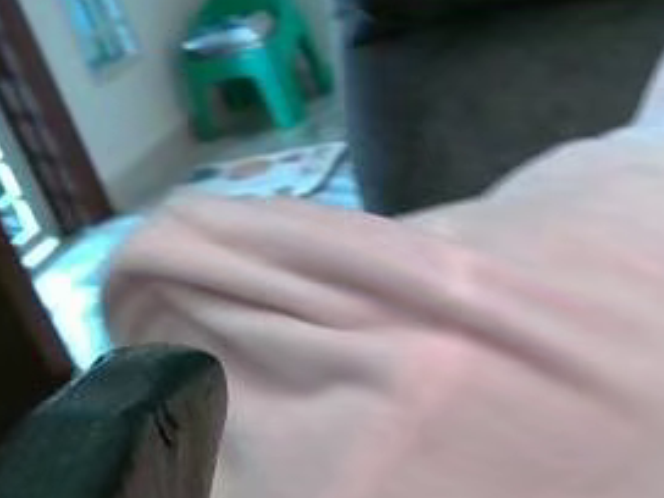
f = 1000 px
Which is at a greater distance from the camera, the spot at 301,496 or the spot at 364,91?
The spot at 364,91
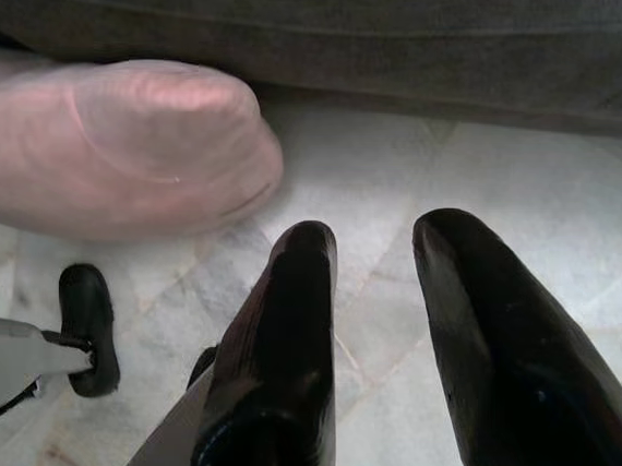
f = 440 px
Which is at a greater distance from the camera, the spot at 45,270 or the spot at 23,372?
The spot at 45,270
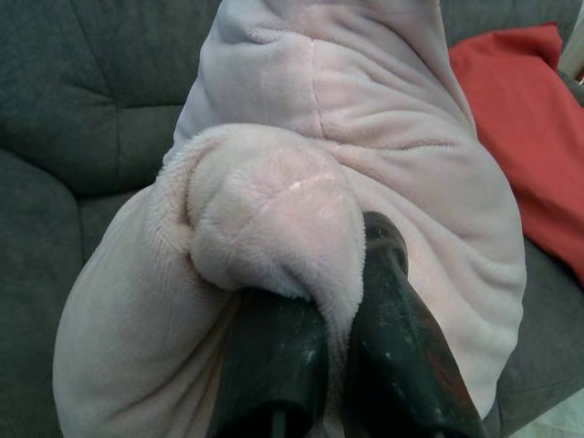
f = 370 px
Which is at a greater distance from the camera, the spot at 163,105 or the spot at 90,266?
The spot at 163,105
